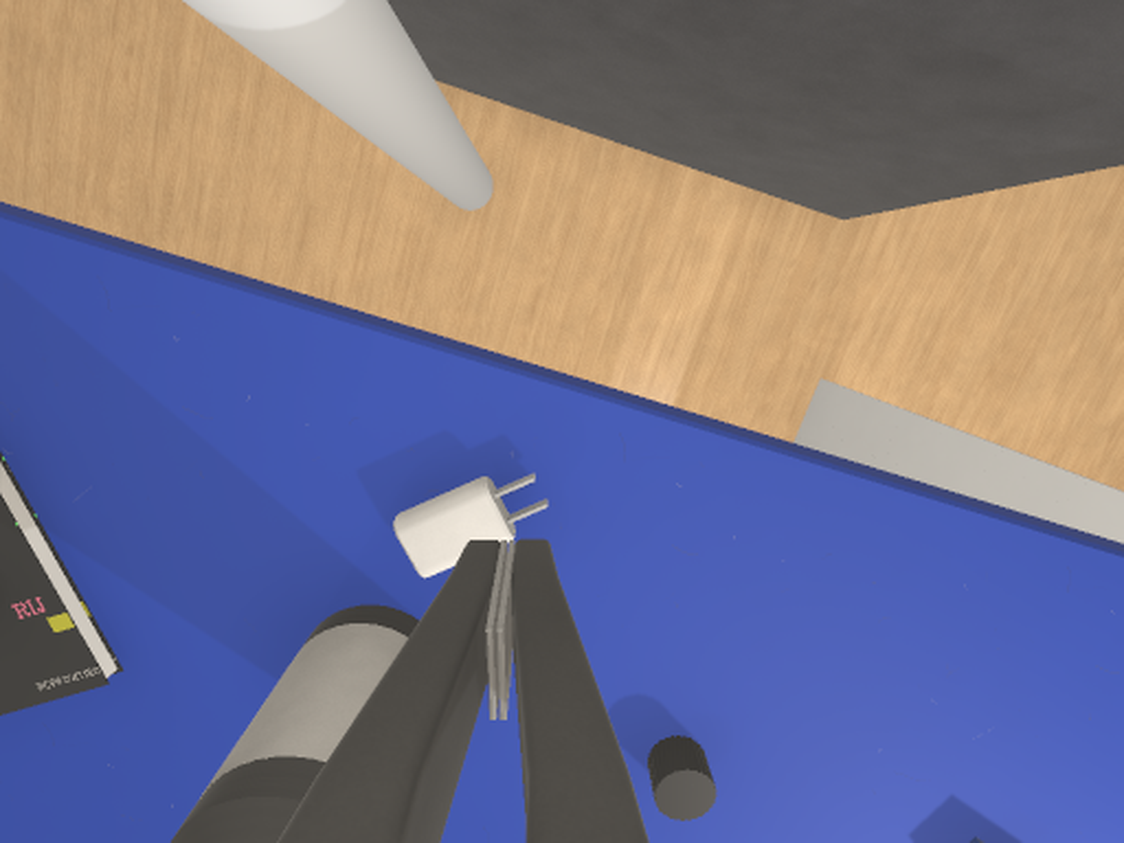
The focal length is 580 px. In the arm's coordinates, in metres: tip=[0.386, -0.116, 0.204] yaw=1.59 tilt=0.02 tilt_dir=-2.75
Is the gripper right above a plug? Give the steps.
Plug: at (457, 523)
Going straight down, the gripper lands at: (526, 455)
Offset right in the picture ≈ -0.028 m
Offset up in the picture ≈ -0.024 m
Picture right, in the arm's axes = (cos(yaw), sin(yaw)) = (cos(1.59), sin(1.59)) = (-0.019, 1.000)
Picture up, in the arm's axes = (-sin(yaw), cos(yaw)) = (-1.000, -0.019)
Move = offset right × picture right + offset up × picture up = -0.028 × (-0.019, 1.000) + (-0.024) × (-1.000, -0.019) = (0.025, -0.028) m
Target = tip + move = (0.386, -0.116) + (0.025, -0.028) = (0.411, -0.144) m
Distance to move = √(0.025² + (-0.028)²) = 0.038 m
Lined up (within 0.02 m)? 0.038 ≥ 0.02, so no
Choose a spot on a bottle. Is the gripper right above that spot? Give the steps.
Bottle: at (297, 727)
Going straight down, the gripper lands at: (526, 455)
Offset right in the picture ≈ -0.074 m
Offset up in the picture ≈ -0.071 m
Picture right, in the arm's axes = (cos(yaw), sin(yaw)) = (cos(1.59), sin(1.59)) = (-0.019, 1.000)
Picture up, in the arm's axes = (-sin(yaw), cos(yaw)) = (-1.000, -0.019)
Move = offset right × picture right + offset up × picture up = -0.074 × (-0.019, 1.000) + (-0.071) × (-1.000, -0.019) = (0.072, -0.073) m
Target = tip + move = (0.386, -0.116) + (0.072, -0.073) = (0.458, -0.189) m
Distance to move = √(0.072² + (-0.073)²) = 0.103 m
Lined up (within 0.02 m)? 0.103 ≥ 0.02, so no
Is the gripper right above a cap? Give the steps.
Cap: at (681, 778)
Going straight down, the gripper lands at: (526, 455)
Offset right in the picture ≈ 0.069 m
Offset up in the picture ≈ -0.148 m
Picture right, in the arm's axes = (cos(yaw), sin(yaw)) = (cos(1.59), sin(1.59)) = (-0.019, 1.000)
Picture up, in the arm's axes = (-sin(yaw), cos(yaw)) = (-1.000, -0.019)
Move = offset right × picture right + offset up × picture up = 0.069 × (-0.019, 1.000) + (-0.148) × (-1.000, -0.019) = (0.147, 0.072) m
Target = tip + move = (0.386, -0.116) + (0.147, 0.072) = (0.533, -0.044) m
Distance to move = √(0.147² + 0.072²) = 0.164 m
Lined up (within 0.02 m)? 0.164 ≥ 0.02, so no
